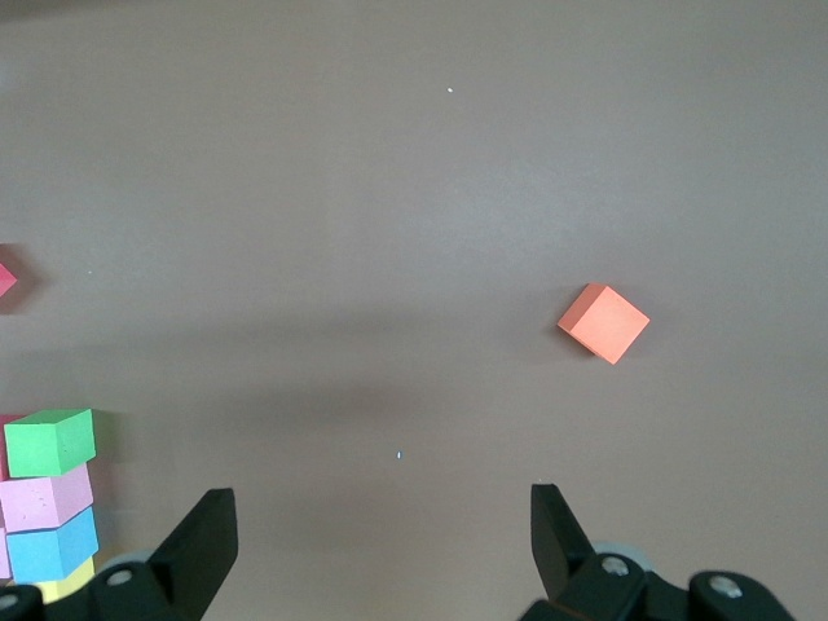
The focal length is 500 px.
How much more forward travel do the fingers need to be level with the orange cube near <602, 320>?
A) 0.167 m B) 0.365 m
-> B
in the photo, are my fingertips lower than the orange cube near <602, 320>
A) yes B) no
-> A
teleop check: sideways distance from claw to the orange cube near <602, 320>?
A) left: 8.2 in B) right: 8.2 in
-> B
